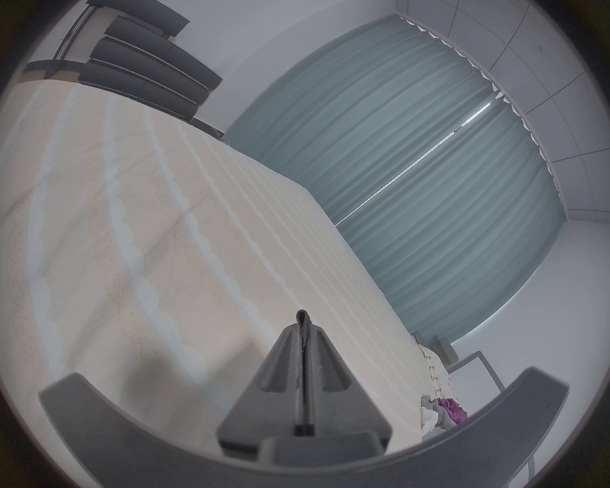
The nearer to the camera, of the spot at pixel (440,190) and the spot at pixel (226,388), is the spot at pixel (226,388).
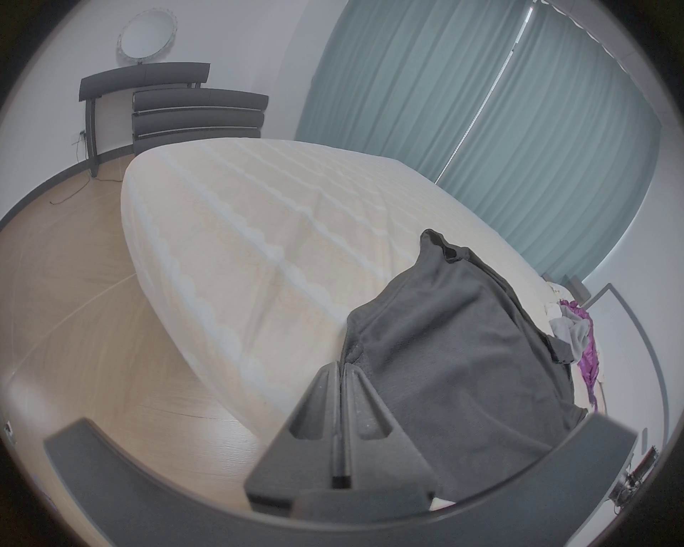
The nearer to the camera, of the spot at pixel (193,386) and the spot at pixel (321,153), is the spot at pixel (193,386).
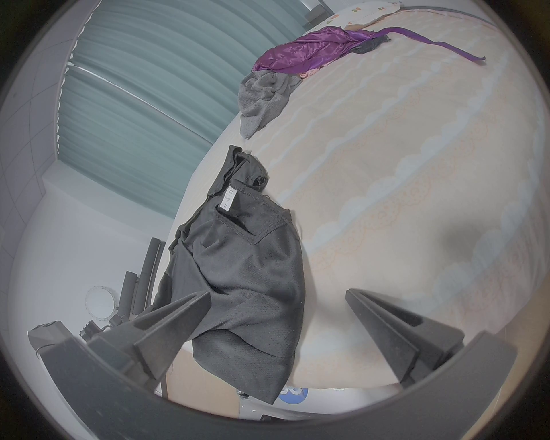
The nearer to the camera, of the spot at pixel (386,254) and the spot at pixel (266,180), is the spot at pixel (386,254).
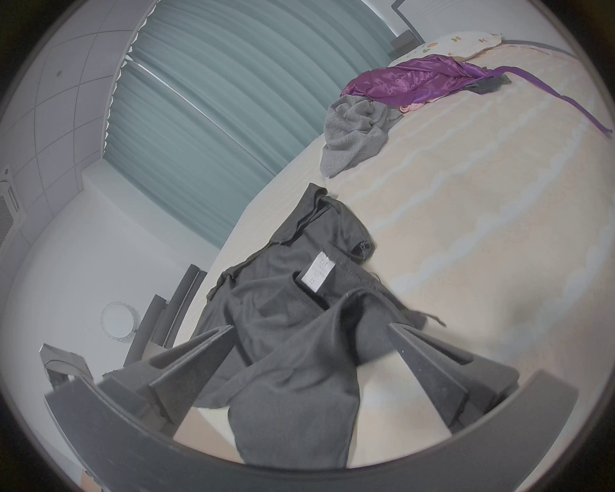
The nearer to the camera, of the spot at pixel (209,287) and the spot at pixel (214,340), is the spot at pixel (214,340).
